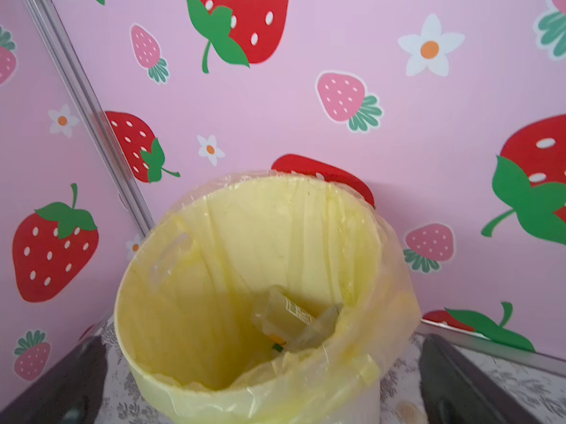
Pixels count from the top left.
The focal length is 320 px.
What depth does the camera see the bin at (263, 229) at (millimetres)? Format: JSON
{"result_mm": 459}
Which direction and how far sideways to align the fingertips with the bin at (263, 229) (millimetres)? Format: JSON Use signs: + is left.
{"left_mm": -6}
